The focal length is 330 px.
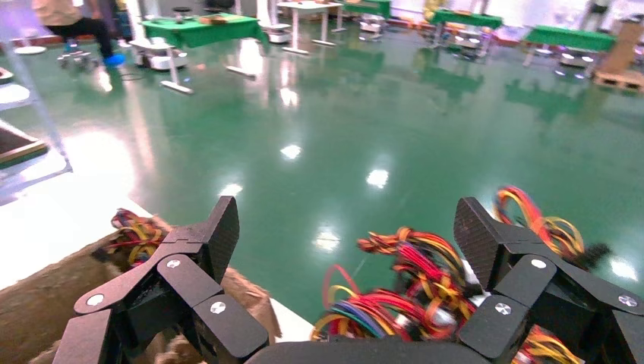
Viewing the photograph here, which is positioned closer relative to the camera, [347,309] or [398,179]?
[347,309]

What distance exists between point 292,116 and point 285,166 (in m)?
0.812

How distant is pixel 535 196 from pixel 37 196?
2.625 metres

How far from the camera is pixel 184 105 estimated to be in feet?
9.994

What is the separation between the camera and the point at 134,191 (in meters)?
2.007

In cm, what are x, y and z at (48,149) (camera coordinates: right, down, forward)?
(-135.9, -17.7, 161.4)

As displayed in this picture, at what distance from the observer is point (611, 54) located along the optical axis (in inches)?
191.70

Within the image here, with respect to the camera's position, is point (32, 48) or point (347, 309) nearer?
point (347, 309)

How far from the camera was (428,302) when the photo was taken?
31.4cm

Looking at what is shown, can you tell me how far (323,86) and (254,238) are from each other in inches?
92.38

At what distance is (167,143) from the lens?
2491 millimetres

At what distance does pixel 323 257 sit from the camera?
166.3 cm

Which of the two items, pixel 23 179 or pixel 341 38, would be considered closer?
pixel 23 179

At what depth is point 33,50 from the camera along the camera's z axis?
3962 mm

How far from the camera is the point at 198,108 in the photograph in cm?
301.8

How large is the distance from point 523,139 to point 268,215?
94.67 inches

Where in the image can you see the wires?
(409, 303)

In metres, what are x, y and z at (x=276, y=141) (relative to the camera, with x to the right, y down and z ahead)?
(-0.371, -0.344, 2.583)
